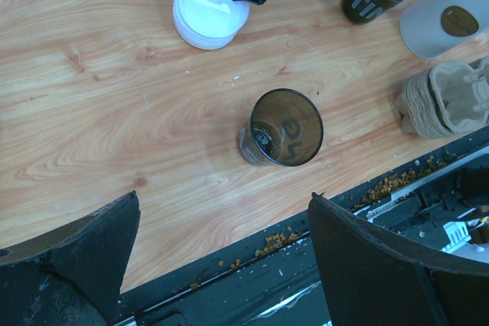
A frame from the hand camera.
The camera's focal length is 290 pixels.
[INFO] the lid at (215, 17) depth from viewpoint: 382 millimetres
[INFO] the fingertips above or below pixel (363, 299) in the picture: Above
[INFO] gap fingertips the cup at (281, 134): 275 millimetres
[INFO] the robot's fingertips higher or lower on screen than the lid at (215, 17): Lower
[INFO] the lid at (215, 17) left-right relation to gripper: Left
